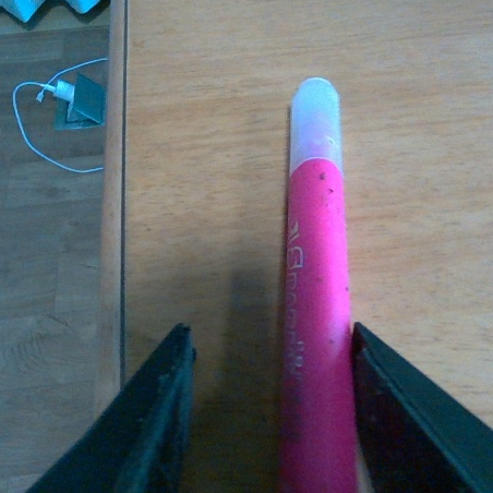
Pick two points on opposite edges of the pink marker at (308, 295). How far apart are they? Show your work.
True span ≈ 1.6 cm
Endpoints: (284, 295), (349, 295)
Span in the image = 349 - 284 = 65 px
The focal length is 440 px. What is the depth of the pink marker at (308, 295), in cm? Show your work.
Distance = focal length * true span / span in the image = 440 * 1.6 / 65 = 10.8 cm
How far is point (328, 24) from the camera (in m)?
0.18
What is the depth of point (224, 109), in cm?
15.8
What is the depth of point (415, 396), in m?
0.07
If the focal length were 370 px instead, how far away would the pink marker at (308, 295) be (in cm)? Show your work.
Distance = focal length * true span / span in the image = 370 * 1.6 / 65 = 9.1 cm
